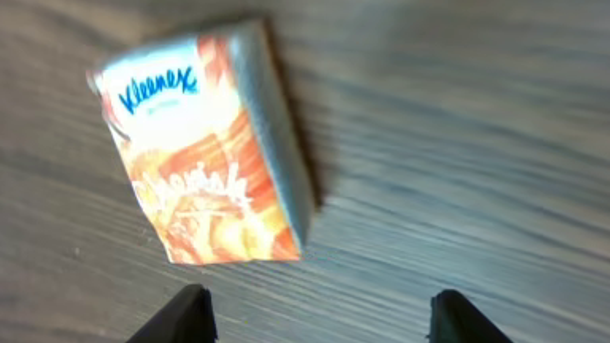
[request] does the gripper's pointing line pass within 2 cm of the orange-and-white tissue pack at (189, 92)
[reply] no
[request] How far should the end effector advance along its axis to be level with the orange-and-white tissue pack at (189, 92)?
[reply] 6.8 cm
